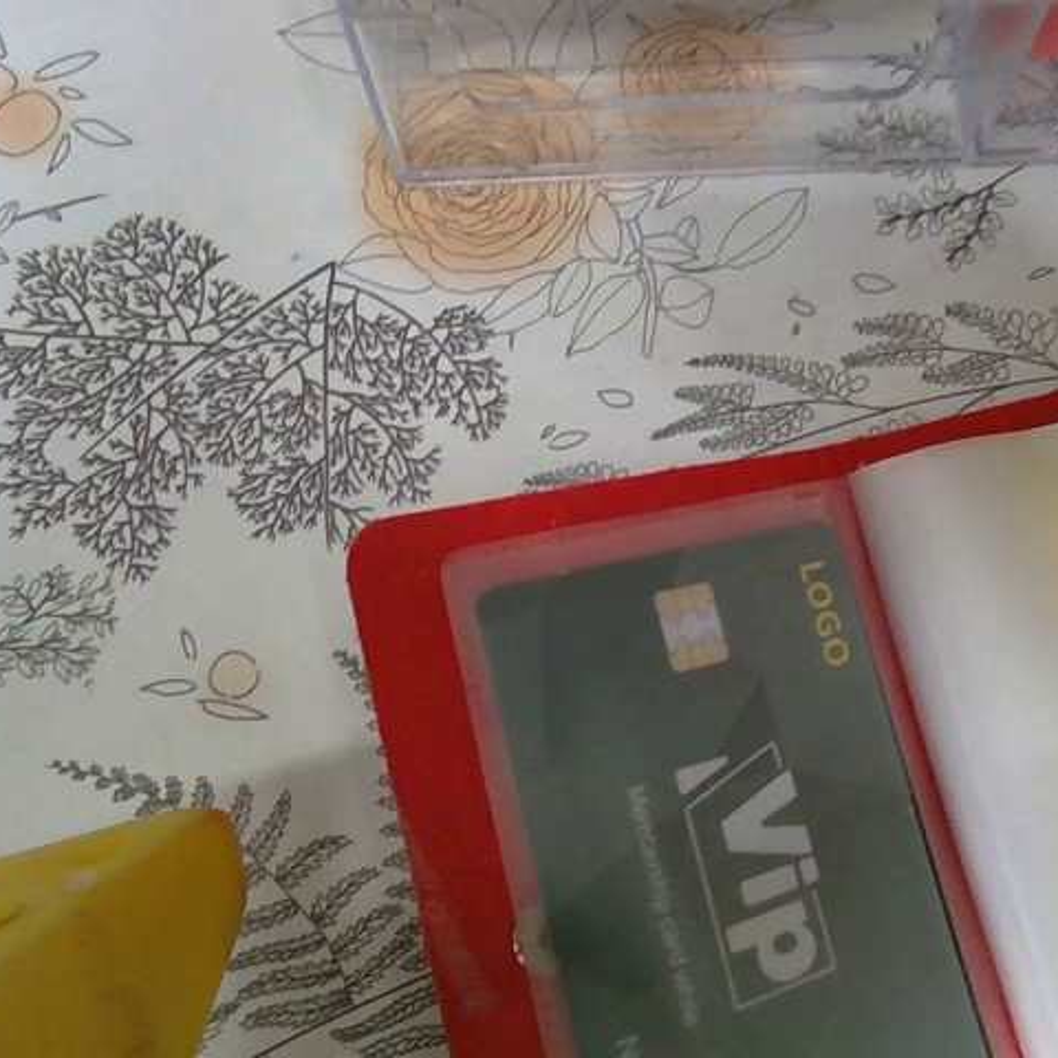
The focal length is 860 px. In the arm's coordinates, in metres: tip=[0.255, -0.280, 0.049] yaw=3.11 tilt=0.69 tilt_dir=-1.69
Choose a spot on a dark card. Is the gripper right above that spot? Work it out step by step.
Dark card: at (739, 882)
Where the gripper would land: (655, 823)
Offset right in the image: about 0.011 m
Offset up in the image: about -0.008 m
Image right, in the arm's axes = (cos(yaw), sin(yaw)) = (cos(3.11), sin(3.11)) = (-1.000, 0.032)
Image up, in the arm's axes = (-sin(yaw), cos(yaw)) = (-0.032, -1.000)
Move = offset right * image right + offset up * image up = 0.011 * (-1.000, 0.032) + (-0.008) * (-0.032, -1.000) = (-0.011, 0.008) m
New position = tip + move = (0.255, -0.280) + (-0.011, 0.008) = (0.244, -0.272) m
Distance to move = sqrt((-0.011)^2 + 0.008^2) = 0.014 m
Lined up (within 0.02 m)? 0.014 < 0.02, so yes
